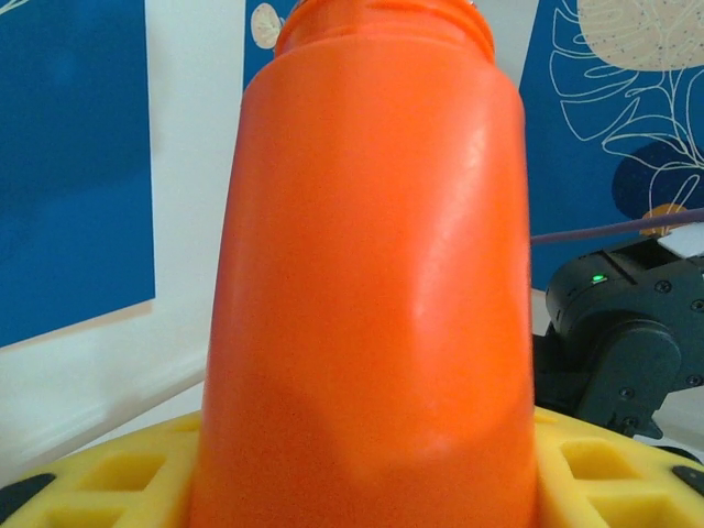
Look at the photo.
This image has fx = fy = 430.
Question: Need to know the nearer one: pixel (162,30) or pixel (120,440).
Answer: Pixel (120,440).

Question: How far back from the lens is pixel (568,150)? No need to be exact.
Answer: About 60 cm.

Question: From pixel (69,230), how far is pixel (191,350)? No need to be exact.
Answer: About 22 cm.

